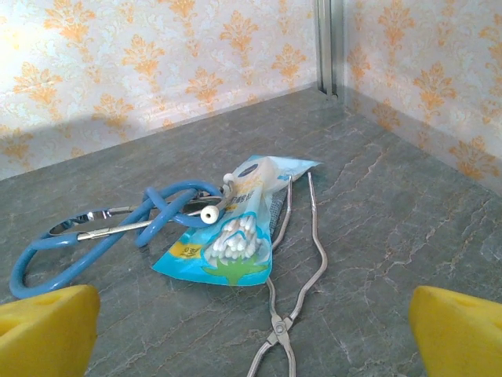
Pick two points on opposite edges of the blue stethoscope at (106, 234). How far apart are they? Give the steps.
True span ≈ 20.1 cm
Opposite edges: (11, 275), (233, 182)
Span in the image = √((233 - 11)² + (275 - 182)²) = 241 px
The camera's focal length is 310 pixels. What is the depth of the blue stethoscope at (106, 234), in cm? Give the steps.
Distance from the camera = focal length × true span / span in the image = 310 × 20.1 / 241 = 25.9 cm
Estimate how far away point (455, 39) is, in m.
0.31
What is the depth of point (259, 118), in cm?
43.3
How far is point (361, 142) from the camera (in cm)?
34.1
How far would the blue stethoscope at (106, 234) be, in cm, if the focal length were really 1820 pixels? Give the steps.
Distance from the camera = focal length × true span / span in the image = 1820 × 20.1 / 241 = 151.8 cm
